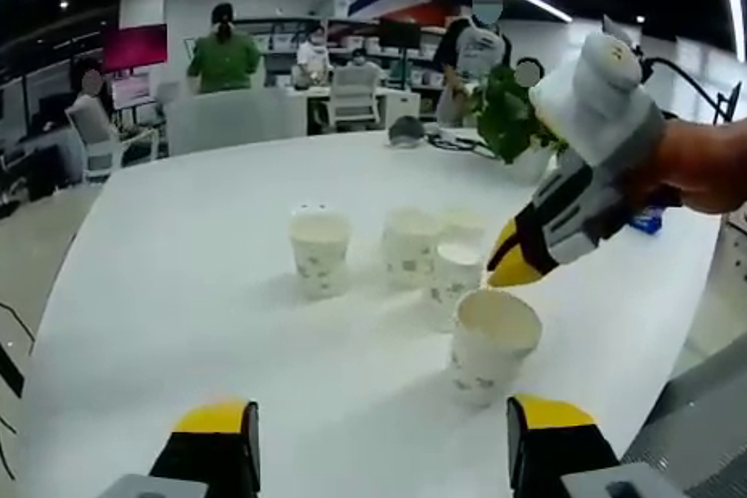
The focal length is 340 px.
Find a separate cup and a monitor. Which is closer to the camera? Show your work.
Separate cup: pixel (410, 230), depth ≈ 40.3 cm
Monitor: pixel (138, 45), depth ≈ 167.3 cm
Depths: 40.3 < 167.3
Closer to the camera: separate cup
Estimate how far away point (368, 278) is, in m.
0.454
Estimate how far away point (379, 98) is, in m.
2.895
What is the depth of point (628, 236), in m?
0.626
